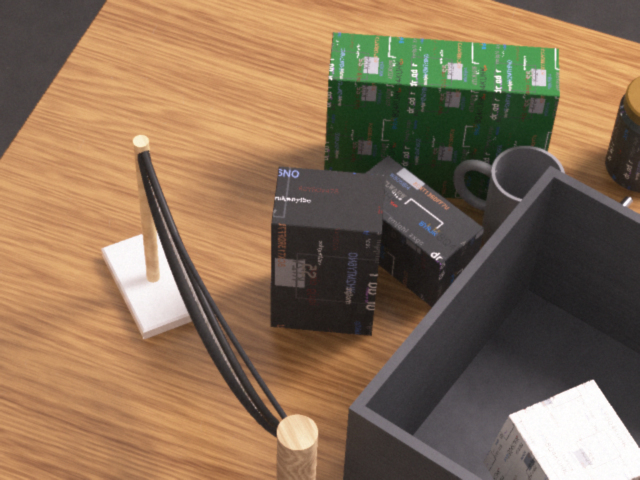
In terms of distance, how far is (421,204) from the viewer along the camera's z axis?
1.491 m

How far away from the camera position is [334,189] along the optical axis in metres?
1.390

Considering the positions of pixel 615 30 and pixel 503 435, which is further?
pixel 615 30

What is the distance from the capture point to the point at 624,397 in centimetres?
145.2

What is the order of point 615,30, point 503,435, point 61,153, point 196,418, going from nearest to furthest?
1. point 503,435
2. point 196,418
3. point 61,153
4. point 615,30

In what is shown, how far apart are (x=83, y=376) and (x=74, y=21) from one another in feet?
4.104

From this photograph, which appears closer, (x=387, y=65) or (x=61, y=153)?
(x=387, y=65)

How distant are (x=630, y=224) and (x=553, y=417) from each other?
0.611 ft

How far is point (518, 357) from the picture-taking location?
58.06 inches

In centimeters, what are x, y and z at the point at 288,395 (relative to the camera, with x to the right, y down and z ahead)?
(-2.8, 13.8, 144.7)

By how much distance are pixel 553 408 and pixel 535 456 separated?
1.87 inches

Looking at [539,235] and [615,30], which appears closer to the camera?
[539,235]

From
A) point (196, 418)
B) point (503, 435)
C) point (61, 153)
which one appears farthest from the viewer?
point (61, 153)

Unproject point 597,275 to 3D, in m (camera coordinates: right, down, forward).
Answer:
(0.245, 0.031, 1.441)

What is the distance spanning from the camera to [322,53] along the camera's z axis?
66.88 inches

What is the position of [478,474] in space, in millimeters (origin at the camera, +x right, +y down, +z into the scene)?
(136, 202, 1402)

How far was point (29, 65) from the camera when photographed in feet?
8.330

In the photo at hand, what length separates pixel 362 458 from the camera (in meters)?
1.287

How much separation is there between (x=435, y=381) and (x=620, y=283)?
0.188 metres

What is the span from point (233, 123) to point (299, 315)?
0.258 m

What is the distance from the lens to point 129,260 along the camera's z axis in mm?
1513

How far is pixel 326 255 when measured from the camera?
1395mm

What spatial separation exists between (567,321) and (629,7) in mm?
1268
